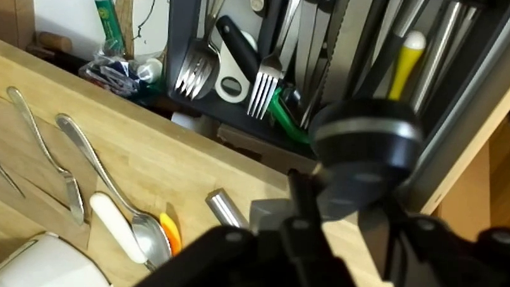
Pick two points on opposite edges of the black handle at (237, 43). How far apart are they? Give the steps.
Actual size ≈ 8.2 cm
Endpoints: (221, 16), (256, 74)
Size in pixels = sqrt((256 - 221)^2 + (74 - 16)^2) = 68 px
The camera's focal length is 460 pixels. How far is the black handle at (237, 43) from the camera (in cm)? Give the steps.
Depth = focal length * actual size / size in pixels = 460 * 8.2 / 68 = 55.5 cm
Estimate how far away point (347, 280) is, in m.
0.096
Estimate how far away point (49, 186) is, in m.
0.603
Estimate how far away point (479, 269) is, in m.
0.100
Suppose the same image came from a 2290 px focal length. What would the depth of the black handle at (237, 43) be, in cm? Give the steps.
Depth = focal length * actual size / size in pixels = 2290 * 8.2 / 68 = 276.1 cm
